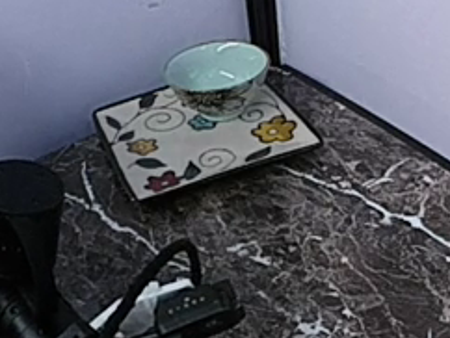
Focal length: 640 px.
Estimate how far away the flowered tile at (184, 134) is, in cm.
73.1
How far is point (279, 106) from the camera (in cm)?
71.1
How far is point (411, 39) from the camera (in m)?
0.62
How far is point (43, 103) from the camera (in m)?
0.76
